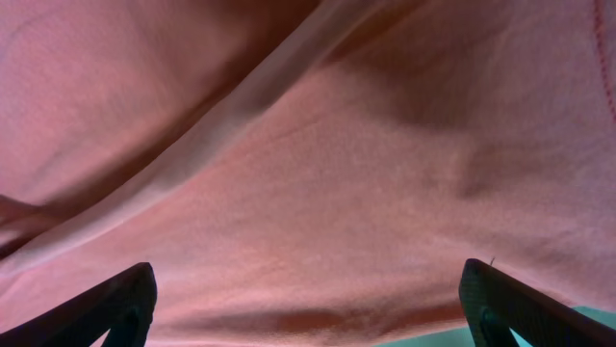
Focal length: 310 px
> I need the approach-axis distance from the fingertips to the cloth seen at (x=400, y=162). (in millimetres)
approx. 44mm
> Which way and how far, horizontally and vertically, to line the fingers up with the cloth, in millimetres?
right by 38mm, up by 23mm
